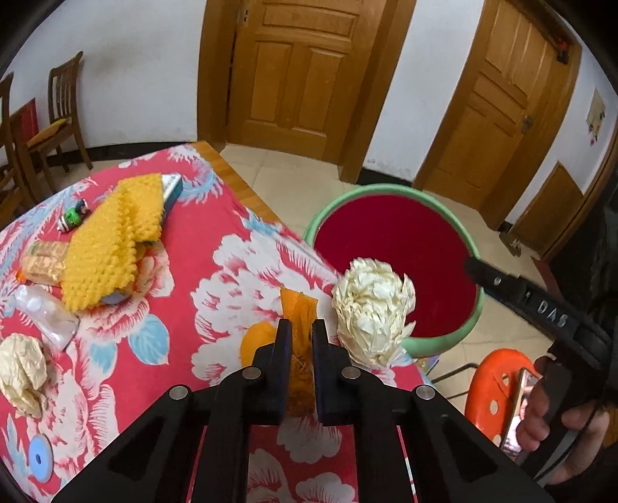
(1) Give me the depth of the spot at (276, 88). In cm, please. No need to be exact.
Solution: around 115 centimetres
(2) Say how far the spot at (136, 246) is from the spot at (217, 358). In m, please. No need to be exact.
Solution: around 0.13 metres
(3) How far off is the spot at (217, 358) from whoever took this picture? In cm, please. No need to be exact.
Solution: around 14 centimetres
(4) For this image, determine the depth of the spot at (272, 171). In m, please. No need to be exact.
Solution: around 1.30 metres
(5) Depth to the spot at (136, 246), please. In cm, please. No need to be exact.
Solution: around 18 centimetres
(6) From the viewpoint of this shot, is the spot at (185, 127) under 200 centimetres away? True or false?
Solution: true
